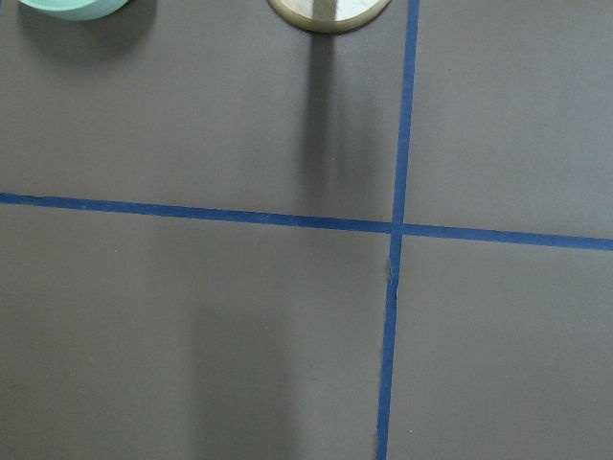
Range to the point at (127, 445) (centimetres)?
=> 39.4 centimetres
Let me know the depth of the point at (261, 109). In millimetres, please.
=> 406 millimetres
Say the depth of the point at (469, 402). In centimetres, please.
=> 38.5 centimetres
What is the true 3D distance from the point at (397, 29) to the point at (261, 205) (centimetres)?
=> 20.3 centimetres
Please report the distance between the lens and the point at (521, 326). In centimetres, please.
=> 38.6 centimetres
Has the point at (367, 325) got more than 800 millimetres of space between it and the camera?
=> No
